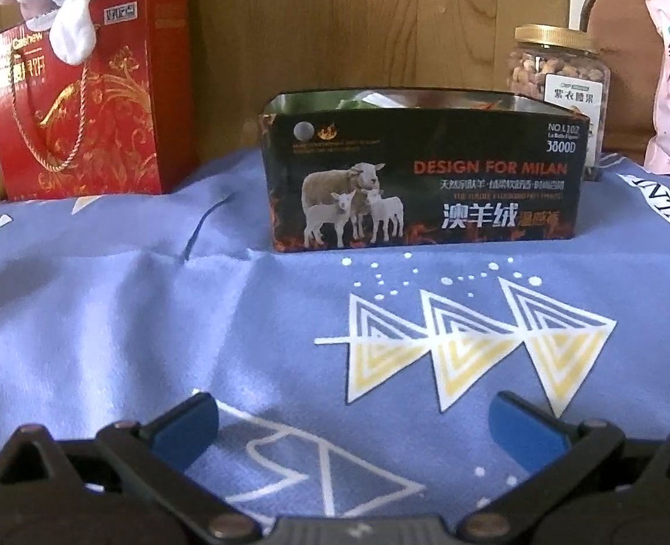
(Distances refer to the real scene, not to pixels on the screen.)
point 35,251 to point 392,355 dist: 10.8 in.
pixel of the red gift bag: 87,100
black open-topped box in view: Yes.
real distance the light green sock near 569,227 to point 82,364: Not found.
